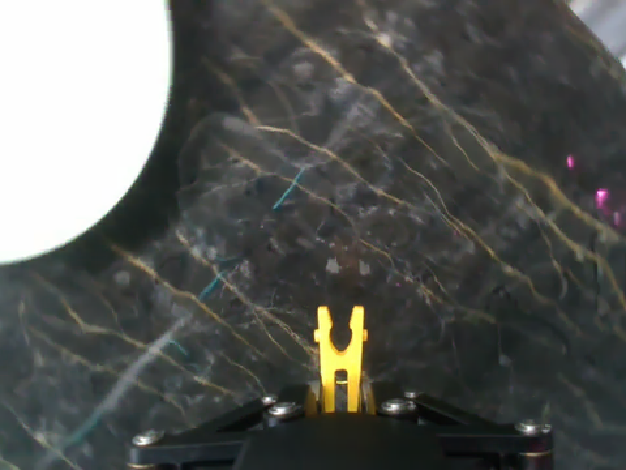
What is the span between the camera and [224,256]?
0.327 m

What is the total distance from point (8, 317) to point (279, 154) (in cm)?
17.9

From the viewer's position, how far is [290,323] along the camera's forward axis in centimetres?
33.5

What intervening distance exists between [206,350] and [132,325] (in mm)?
43

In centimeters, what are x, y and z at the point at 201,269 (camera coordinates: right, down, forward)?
(-6.1, 1.9, 33.0)

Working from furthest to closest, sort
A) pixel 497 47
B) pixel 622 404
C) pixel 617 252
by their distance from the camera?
1. pixel 622 404
2. pixel 617 252
3. pixel 497 47

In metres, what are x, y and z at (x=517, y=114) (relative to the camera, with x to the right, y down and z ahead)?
(0.105, -0.062, 0.298)

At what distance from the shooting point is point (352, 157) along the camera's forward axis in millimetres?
309

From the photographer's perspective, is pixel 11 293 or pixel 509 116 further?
pixel 11 293

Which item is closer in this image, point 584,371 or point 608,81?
point 608,81

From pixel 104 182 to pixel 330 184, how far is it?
0.371 feet

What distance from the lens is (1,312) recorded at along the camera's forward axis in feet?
1.124

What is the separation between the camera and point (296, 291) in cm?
33.0

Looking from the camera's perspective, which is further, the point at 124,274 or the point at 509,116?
the point at 124,274

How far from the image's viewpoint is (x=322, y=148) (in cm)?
30.9

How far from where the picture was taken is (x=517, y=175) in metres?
0.305

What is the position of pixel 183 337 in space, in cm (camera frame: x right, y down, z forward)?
(-7.3, 5.8, 34.0)

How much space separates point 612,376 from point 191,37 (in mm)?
295

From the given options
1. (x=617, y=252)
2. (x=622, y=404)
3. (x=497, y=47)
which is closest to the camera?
(x=497, y=47)

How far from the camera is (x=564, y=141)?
30.0 centimetres

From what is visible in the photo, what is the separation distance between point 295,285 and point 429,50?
143mm

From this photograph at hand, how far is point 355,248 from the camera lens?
321 millimetres

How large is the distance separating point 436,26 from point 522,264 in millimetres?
134
